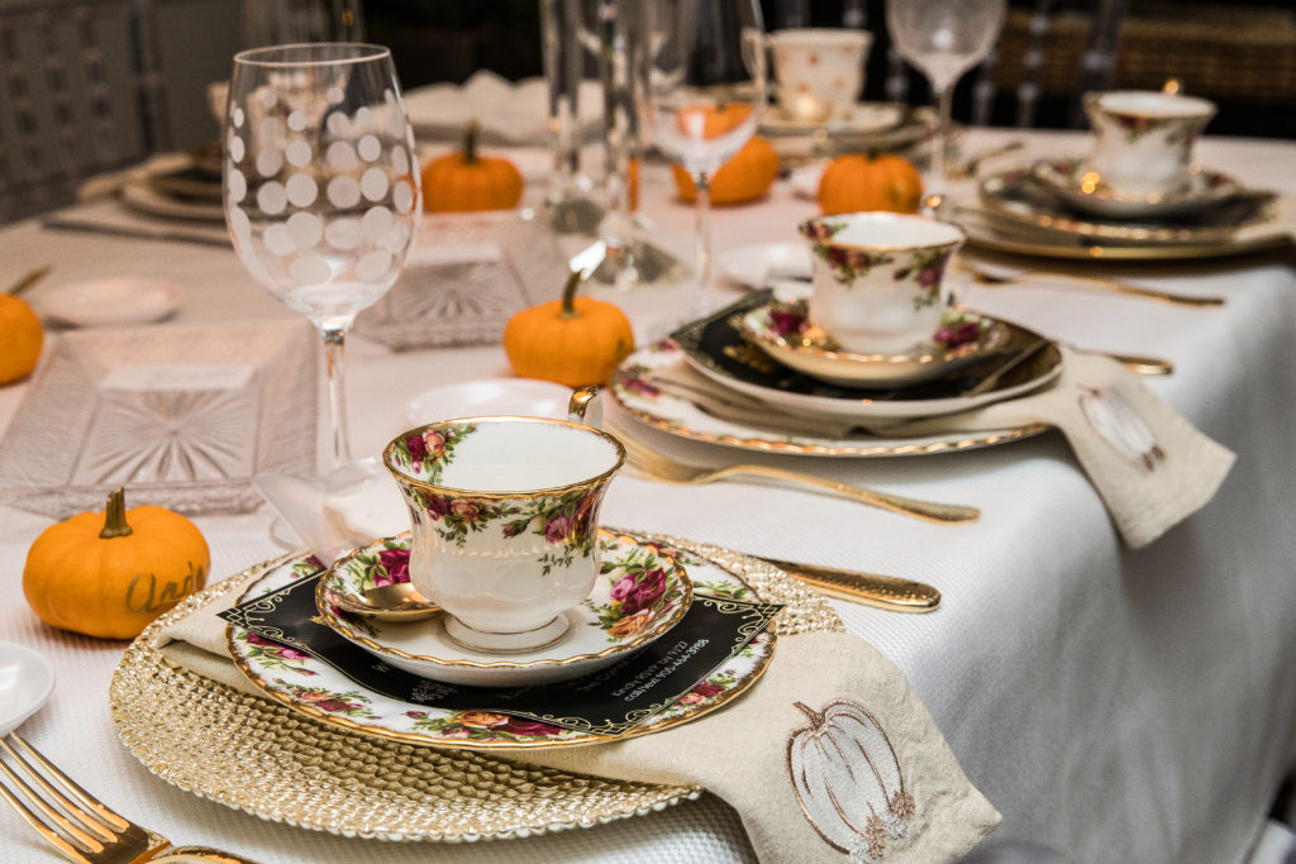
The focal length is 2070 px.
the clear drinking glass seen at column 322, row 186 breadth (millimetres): 98
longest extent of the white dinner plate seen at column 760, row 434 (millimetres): 255
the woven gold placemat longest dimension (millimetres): 287
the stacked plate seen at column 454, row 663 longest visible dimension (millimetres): 222
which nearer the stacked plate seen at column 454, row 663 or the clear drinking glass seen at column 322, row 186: stacked plate
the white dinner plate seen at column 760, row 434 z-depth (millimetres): 1201
